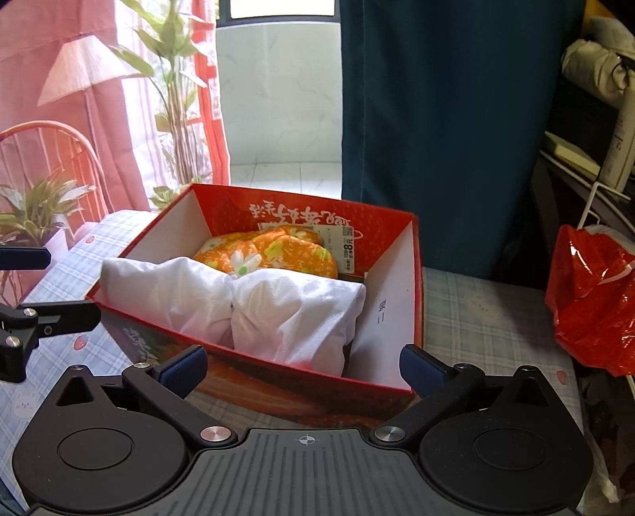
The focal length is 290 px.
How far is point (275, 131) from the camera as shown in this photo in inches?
71.29

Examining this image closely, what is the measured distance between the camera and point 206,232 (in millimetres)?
418

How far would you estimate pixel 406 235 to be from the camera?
1.077 ft

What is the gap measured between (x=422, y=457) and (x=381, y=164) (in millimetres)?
405

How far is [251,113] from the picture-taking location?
1717mm

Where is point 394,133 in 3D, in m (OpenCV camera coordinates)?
(0.122, -0.194, 0.351)

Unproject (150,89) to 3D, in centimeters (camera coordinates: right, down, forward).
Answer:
(-38.7, -47.4, 56.2)

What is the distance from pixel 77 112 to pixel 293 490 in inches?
27.19

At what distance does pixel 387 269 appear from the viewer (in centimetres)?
33.8

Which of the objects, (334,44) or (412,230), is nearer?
(412,230)

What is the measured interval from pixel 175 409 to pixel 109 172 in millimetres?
701

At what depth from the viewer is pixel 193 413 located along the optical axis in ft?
0.21

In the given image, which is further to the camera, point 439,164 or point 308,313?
point 439,164

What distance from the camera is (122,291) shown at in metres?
0.24

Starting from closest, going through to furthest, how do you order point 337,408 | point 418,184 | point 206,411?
point 337,408
point 206,411
point 418,184

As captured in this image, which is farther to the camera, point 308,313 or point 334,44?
point 334,44

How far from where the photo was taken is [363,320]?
1.083 feet

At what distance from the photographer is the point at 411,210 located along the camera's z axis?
42.3 centimetres

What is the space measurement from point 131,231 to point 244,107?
5.071 ft

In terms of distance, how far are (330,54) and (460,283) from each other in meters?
1.71

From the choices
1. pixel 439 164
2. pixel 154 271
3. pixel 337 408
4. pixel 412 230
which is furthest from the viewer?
pixel 439 164

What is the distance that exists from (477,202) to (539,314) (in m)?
0.22

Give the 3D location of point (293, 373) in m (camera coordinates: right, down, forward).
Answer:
(-0.007, 0.064, 0.192)
